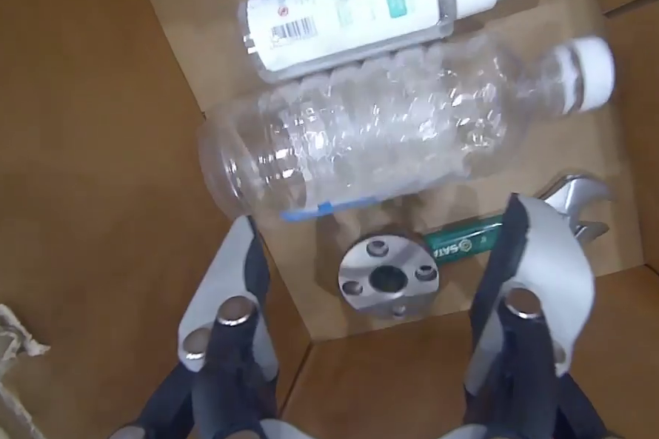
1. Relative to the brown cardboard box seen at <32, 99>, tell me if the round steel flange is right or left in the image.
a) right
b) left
a
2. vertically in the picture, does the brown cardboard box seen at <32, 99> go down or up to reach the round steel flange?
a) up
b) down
b
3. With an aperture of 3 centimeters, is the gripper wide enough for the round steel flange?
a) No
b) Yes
a
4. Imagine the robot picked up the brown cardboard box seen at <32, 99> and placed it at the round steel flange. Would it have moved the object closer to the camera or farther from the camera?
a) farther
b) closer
a
